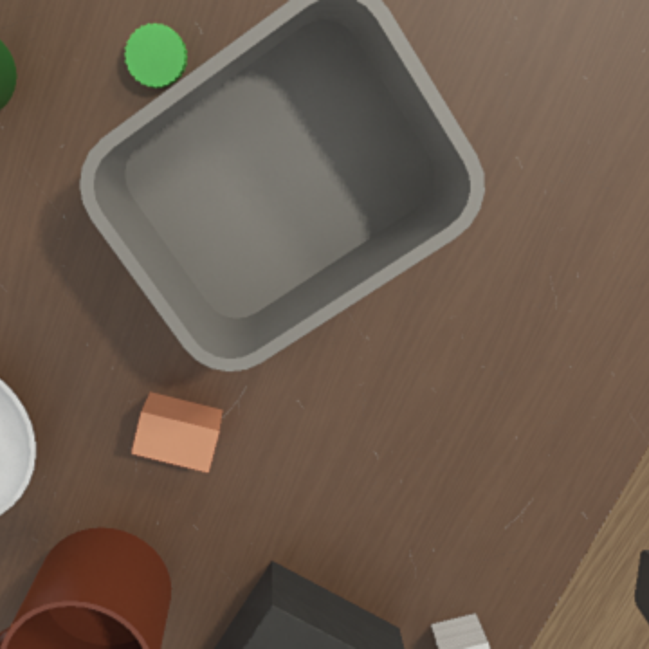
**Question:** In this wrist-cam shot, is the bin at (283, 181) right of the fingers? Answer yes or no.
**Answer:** yes

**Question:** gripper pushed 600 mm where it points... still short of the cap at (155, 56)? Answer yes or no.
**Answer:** no

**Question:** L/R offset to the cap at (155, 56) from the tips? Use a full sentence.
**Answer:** Lining my fingers up with the cap at (155, 56) takes a sideways move of 51 mm left.

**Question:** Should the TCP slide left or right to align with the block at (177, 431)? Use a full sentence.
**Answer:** The lateral correction needed for the block at (177, 431) is to the left.

